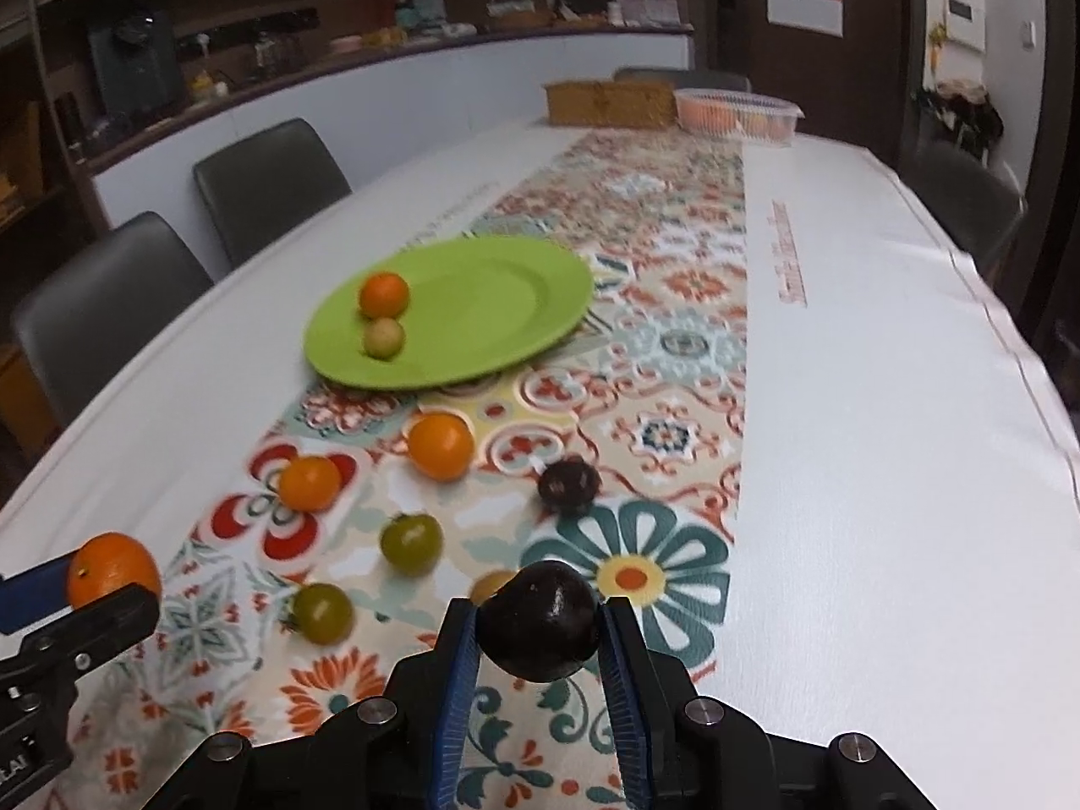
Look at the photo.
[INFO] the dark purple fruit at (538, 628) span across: 27 millimetres
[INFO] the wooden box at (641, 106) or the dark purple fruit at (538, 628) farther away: the wooden box
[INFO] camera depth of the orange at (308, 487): 248 millimetres
